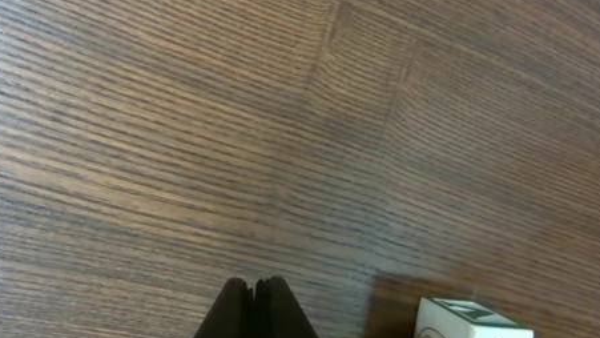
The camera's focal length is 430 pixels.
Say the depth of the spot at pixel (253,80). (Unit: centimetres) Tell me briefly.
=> Maybe 15.1 cm.
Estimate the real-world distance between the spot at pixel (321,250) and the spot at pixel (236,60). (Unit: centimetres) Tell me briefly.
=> Best guess: 7.7 cm.
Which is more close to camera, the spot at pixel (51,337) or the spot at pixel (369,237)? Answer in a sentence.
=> The spot at pixel (51,337) is closest.
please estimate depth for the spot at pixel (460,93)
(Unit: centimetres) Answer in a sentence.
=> That's 18.7 cm.
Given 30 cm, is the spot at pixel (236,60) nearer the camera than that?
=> Yes.
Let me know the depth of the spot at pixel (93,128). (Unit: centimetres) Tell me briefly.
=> Estimated at 13.1 cm.
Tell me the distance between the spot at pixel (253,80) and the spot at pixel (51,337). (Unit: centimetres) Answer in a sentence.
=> My estimate is 10.7 cm.
